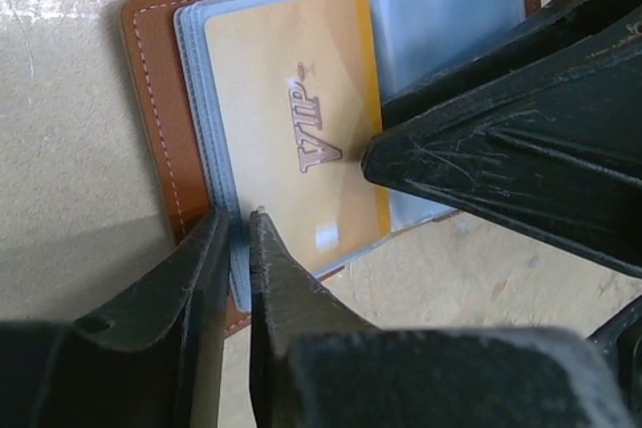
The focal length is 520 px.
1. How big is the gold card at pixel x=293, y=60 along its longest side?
about 8 cm
